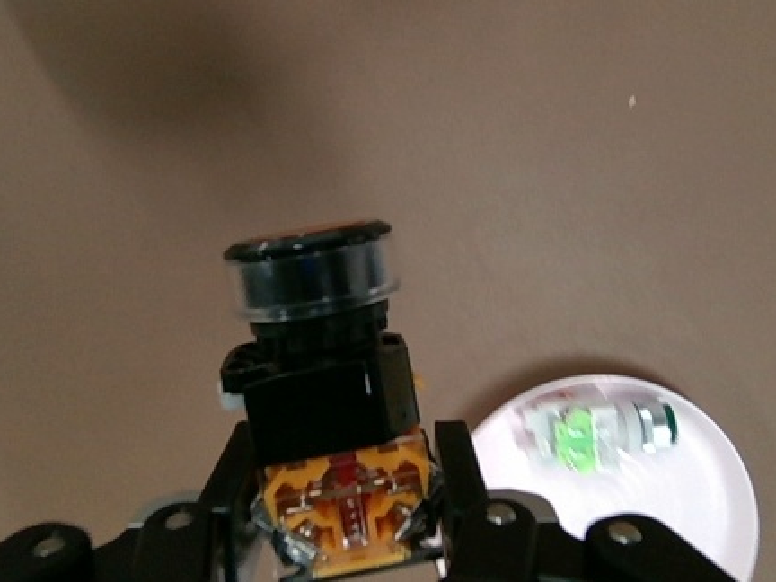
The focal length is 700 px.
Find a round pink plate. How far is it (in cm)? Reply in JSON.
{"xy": [679, 509], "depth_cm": 40.8}
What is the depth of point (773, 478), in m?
0.411
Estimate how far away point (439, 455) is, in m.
0.142
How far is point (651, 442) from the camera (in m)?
0.381
